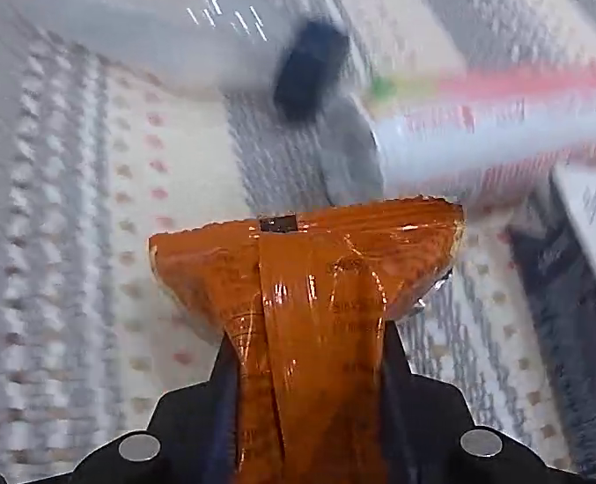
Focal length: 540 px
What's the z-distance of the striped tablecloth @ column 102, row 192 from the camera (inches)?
7.4in

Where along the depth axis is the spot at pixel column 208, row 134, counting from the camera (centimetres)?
20.8cm

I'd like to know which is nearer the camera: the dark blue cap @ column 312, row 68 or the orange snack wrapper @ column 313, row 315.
The orange snack wrapper

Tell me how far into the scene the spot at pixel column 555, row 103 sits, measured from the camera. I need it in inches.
6.9in

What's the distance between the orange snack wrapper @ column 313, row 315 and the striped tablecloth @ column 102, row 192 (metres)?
0.110m

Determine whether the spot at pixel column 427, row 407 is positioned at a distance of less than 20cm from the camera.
Yes

